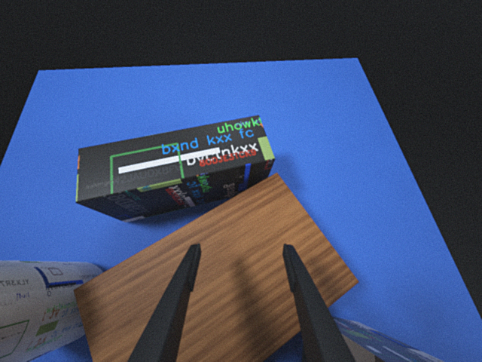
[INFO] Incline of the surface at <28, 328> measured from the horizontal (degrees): 90°
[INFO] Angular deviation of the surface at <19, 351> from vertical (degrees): 0°
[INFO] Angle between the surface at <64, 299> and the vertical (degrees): 0°
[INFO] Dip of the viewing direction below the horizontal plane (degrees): 67°
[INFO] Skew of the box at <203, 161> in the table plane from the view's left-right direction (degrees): 15°
